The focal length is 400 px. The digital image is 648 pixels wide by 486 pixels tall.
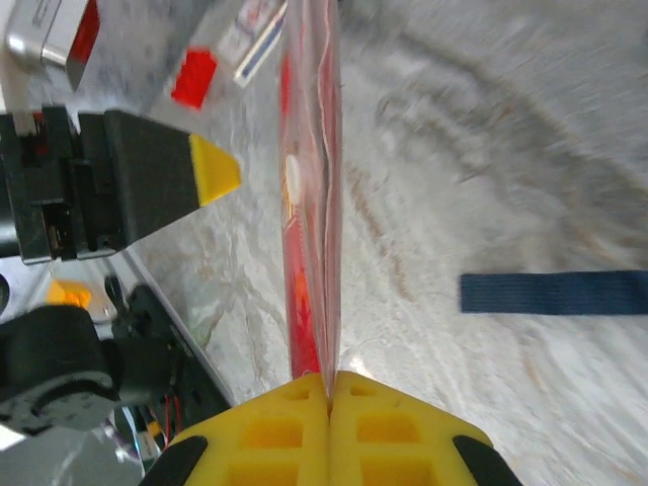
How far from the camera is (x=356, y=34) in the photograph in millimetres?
346

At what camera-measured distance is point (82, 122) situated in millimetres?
169

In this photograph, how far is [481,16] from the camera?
0.944 feet

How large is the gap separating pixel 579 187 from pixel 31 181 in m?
0.280

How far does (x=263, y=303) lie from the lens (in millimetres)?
344

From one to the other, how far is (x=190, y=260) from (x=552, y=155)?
1.089ft

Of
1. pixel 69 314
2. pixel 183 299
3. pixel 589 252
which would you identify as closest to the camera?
pixel 589 252

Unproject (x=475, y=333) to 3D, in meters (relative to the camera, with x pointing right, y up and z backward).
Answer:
(0.095, -0.058, -0.250)

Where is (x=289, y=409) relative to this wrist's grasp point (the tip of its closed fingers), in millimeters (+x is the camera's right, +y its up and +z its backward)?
(-8, 5, 21)

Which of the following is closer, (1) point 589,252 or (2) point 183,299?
(1) point 589,252

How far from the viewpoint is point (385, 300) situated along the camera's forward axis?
28.6 centimetres

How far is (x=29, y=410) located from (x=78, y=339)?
0.052 meters

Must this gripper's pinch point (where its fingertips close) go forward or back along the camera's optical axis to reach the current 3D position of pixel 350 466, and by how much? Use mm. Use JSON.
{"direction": "back", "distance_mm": 38}

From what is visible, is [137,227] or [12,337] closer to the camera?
[137,227]

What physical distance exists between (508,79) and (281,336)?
25.6 cm

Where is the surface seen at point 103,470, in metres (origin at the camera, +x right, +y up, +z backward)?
(-0.239, -0.245, -0.421)

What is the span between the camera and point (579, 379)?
217mm

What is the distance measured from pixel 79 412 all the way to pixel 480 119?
358 millimetres

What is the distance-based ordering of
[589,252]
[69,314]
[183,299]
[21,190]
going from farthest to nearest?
[183,299] > [69,314] > [589,252] > [21,190]

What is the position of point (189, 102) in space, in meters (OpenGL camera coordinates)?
(-0.152, 0.157, -0.441)

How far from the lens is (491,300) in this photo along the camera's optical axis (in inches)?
9.78

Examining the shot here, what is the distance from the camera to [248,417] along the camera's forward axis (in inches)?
2.78

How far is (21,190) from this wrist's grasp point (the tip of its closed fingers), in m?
0.145

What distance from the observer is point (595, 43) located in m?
0.244

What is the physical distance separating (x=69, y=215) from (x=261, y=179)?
8.65 inches

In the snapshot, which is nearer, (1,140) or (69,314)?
(1,140)

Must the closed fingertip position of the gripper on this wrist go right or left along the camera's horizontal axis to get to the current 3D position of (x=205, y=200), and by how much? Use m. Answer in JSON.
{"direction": "left", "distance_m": 0.060}
